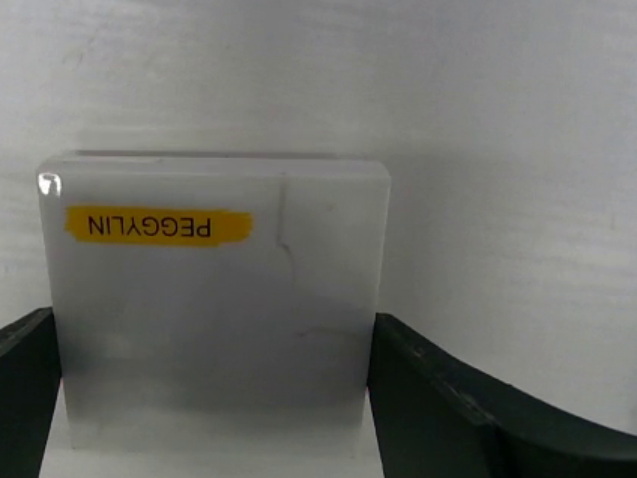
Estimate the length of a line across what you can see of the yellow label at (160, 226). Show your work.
Real span: about 4.0 cm
Edge pixels: (66, 222), (250, 230)
Span in pixels = sqrt((250 - 66)^2 + (230 - 222)^2) = 184 px
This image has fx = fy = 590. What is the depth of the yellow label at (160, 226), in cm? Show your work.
Depth = focal length * real span / span in pixels = 590 * 4.0 / 184 = 12.8 cm
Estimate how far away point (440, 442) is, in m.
0.094
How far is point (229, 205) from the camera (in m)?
0.124
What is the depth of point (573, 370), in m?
0.167
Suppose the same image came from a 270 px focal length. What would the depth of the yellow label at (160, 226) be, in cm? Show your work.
Depth = focal length * real span / span in pixels = 270 * 4.0 / 184 = 5.9 cm
